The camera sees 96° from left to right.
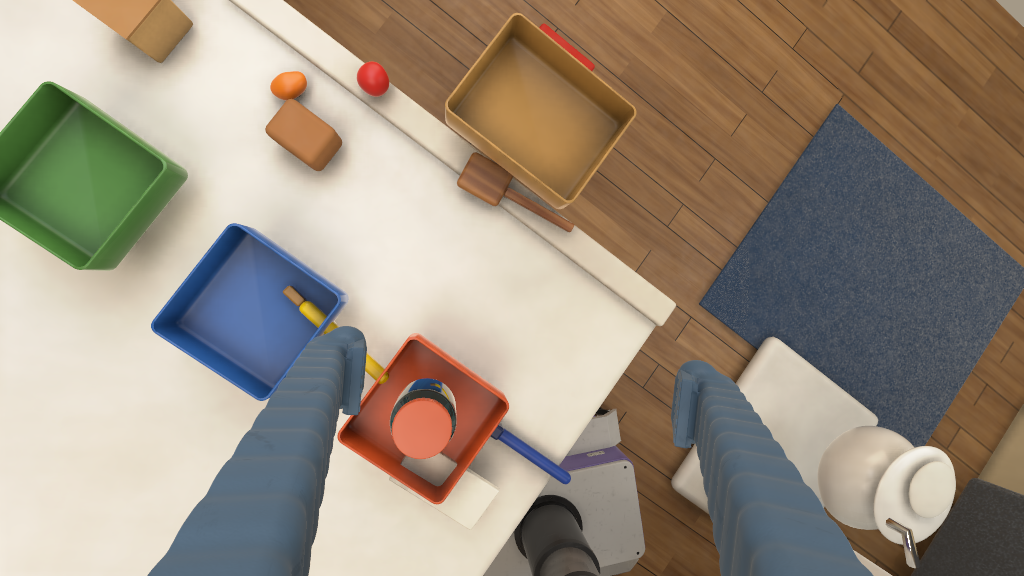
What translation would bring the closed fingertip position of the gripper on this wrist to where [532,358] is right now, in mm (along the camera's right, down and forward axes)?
(23, 36, 327)

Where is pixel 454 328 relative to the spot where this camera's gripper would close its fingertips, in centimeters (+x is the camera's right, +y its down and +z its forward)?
(-7.9, -0.5, 31.3)

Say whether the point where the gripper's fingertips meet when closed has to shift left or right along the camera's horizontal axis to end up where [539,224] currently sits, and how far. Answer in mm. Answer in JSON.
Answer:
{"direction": "right", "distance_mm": 32}

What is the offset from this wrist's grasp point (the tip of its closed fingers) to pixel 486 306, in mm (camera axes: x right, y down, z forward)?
(-38, -34, 318)

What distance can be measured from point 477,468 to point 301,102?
1.698 ft

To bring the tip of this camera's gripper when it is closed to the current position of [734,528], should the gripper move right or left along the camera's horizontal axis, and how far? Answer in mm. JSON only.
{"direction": "right", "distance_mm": 56}

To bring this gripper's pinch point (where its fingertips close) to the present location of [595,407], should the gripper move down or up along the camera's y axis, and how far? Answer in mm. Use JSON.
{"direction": "down", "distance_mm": 105}

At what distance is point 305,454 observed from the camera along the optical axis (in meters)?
0.125

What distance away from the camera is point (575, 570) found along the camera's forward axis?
3.363 feet

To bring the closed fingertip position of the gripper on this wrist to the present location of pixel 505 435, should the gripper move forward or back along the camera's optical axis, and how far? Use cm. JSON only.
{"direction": "forward", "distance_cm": 30.6}

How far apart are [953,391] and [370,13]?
8.135 feet

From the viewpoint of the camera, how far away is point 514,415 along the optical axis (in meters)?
0.622

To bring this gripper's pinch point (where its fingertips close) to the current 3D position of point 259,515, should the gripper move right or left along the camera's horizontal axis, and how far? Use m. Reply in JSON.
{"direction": "left", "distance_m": 0.054}

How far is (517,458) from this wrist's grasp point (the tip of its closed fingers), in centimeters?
36.7

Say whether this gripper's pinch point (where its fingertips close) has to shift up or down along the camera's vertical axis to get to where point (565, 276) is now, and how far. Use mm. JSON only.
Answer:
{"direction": "up", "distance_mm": 74}

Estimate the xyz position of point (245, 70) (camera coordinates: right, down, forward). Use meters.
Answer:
(-0.327, -0.267, 0.573)

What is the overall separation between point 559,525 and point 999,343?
6.253 feet

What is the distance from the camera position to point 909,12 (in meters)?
1.739

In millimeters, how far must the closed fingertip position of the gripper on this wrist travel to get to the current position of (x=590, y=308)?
354

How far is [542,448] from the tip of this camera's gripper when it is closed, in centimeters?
36.7
